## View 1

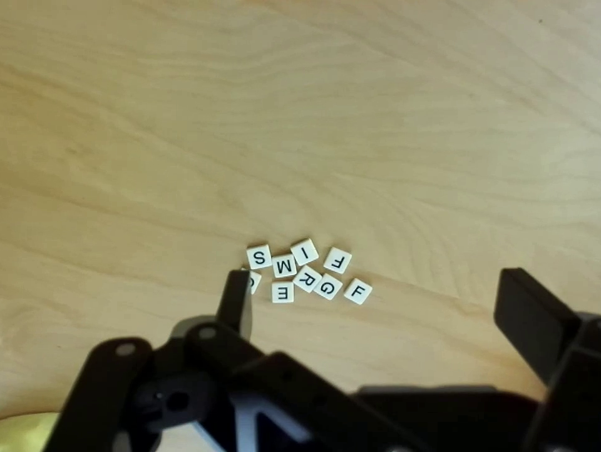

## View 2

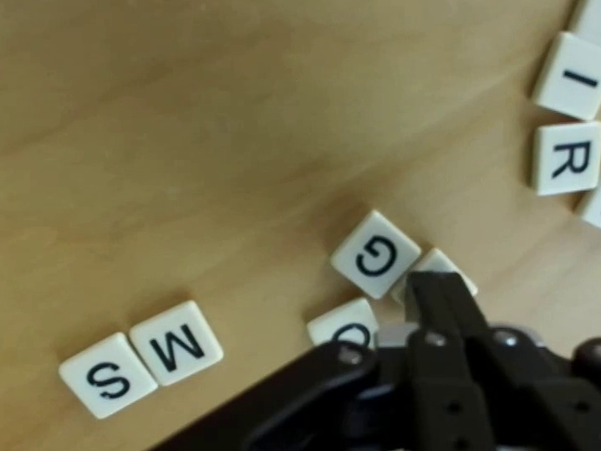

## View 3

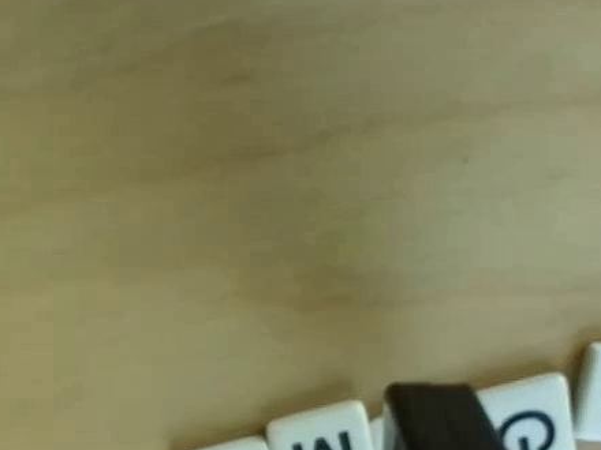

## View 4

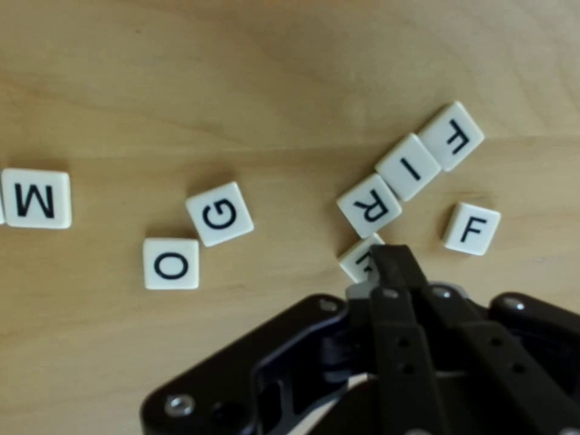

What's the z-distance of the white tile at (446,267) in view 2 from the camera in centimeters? Approx. 16.9 cm
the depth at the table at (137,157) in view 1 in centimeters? Approx. 35.2 cm
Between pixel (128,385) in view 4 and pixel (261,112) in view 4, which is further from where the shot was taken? Pixel (128,385) in view 4
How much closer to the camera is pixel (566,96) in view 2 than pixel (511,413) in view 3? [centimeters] 2.7 cm
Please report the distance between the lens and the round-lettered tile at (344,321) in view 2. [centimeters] Approx. 16.8 cm
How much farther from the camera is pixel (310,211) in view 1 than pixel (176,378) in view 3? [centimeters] 19.9 cm
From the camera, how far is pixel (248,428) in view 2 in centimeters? Approx. 9.9 cm
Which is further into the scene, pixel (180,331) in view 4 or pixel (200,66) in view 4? Pixel (180,331) in view 4
